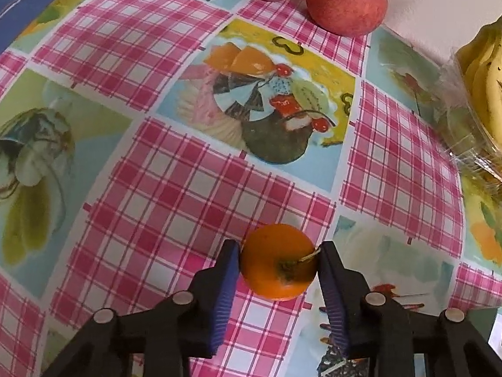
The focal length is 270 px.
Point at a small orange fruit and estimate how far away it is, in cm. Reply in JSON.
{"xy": [278, 260], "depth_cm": 10.8}
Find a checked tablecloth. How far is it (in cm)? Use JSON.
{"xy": [166, 175], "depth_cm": 13.3}
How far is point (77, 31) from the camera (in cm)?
14.1
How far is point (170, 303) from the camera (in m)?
0.072
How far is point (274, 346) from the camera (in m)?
0.119
